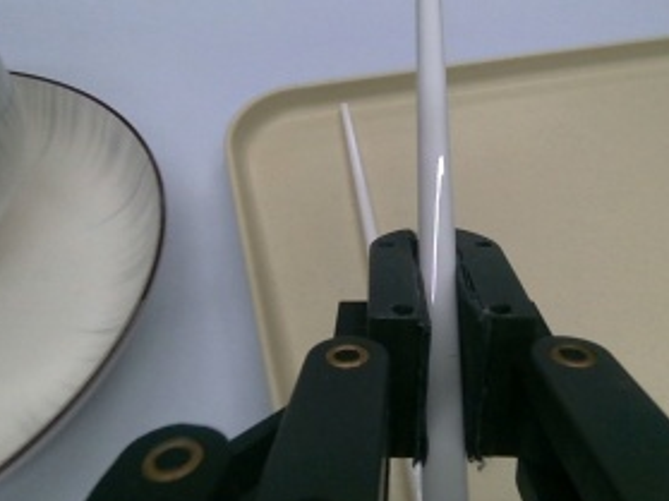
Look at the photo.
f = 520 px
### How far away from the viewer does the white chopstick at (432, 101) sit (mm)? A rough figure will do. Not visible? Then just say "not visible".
115

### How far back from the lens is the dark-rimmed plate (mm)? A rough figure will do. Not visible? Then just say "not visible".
192

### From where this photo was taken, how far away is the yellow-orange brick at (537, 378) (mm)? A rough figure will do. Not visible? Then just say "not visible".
not visible

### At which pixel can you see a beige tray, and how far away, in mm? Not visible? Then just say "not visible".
(646, 197), 213mm

